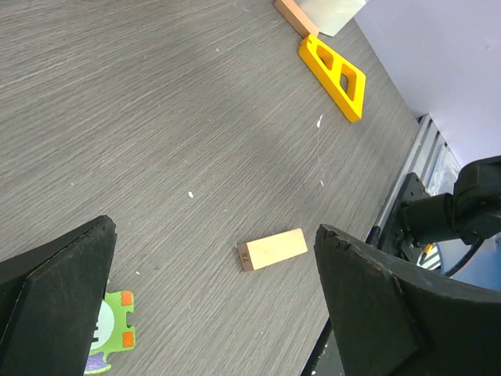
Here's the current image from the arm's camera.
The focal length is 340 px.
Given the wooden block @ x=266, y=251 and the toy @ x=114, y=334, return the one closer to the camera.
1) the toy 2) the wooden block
1) the toy
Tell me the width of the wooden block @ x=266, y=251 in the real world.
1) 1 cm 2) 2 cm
2) 2 cm
